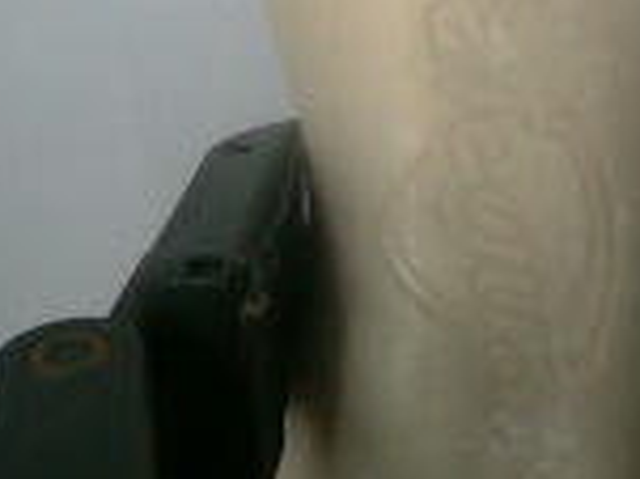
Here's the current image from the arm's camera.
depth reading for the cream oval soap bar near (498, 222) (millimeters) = 73
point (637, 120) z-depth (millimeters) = 74
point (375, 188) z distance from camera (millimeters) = 76
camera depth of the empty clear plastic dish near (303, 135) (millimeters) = empty clear plastic dish not found
